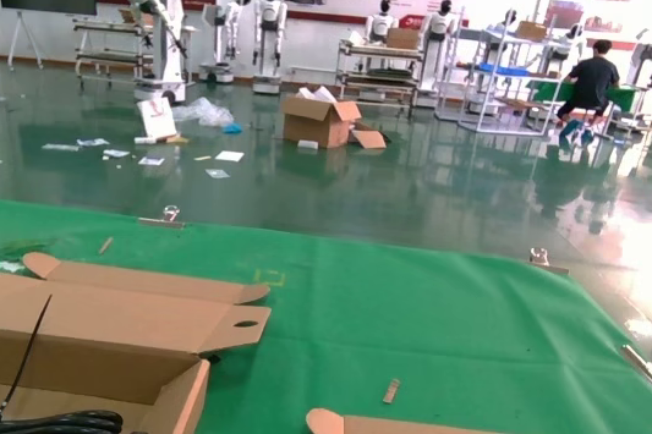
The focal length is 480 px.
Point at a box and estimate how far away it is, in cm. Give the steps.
Position in the image: (318, 121)
Edge pixels: (285, 120), (348, 125)
Span in pixels = √((348 − 285)² + (125 − 120)²) = 63 px
True span ≈ 53.8 cm
Distance = focal length × true span ÷ span in pixels = 480 × 53.8 ÷ 63 = 409.9 cm
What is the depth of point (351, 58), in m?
5.361
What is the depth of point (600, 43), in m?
4.364
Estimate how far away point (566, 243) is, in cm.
281.5
